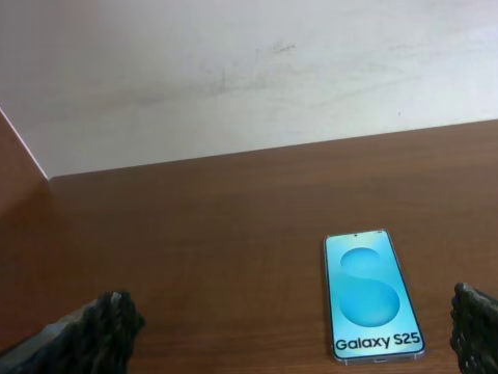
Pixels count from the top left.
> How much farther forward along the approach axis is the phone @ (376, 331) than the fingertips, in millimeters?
120
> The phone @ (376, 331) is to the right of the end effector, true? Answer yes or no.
yes
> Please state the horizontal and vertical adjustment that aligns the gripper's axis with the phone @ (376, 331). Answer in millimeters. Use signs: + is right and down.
(63, 151)
